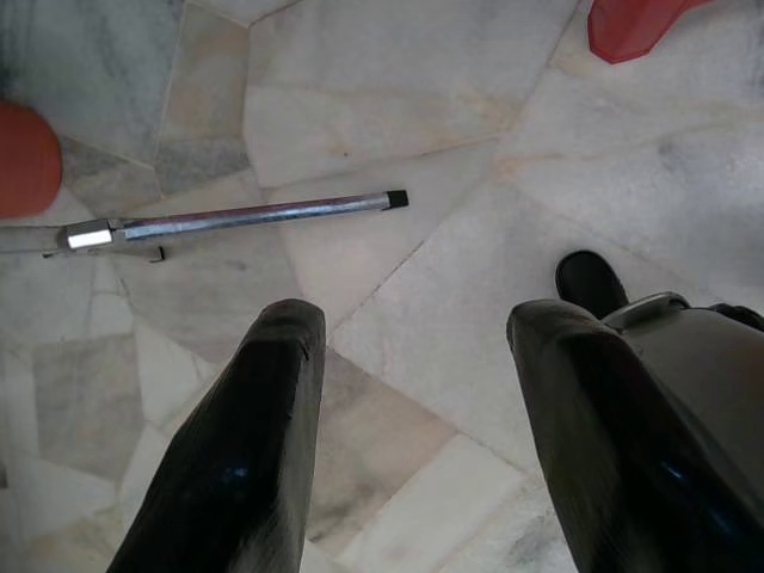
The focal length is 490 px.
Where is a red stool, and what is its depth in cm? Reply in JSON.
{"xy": [30, 152], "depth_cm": 77.1}
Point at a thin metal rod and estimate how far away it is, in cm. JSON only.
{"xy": [136, 229], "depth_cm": 43.5}
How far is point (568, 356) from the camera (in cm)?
7.2
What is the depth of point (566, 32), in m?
0.580
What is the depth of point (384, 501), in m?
0.715
